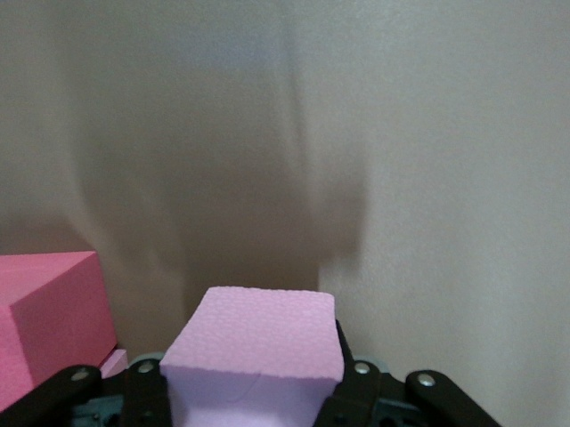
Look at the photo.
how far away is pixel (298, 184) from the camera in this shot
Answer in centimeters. 17.2
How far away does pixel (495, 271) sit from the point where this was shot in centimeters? 17.6
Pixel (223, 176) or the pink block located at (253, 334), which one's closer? pink block located at (253, 334)
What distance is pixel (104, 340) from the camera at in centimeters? 18.8
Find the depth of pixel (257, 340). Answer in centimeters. 11.7
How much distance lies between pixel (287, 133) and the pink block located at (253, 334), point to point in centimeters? 9.4
